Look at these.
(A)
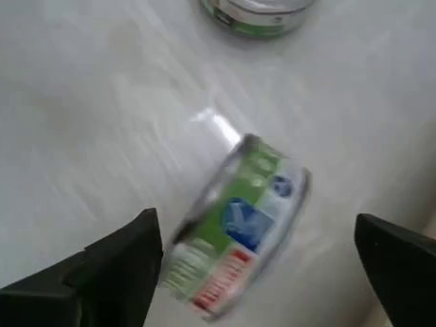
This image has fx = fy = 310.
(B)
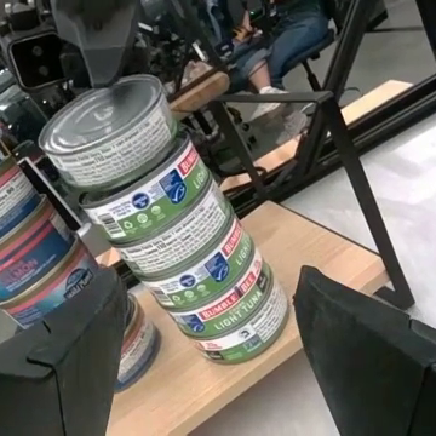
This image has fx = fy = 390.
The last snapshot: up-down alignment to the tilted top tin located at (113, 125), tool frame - 0.031 m up
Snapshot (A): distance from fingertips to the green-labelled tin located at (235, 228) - 0.011 m
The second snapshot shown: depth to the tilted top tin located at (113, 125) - 0.222 m
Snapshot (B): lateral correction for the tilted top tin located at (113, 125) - left
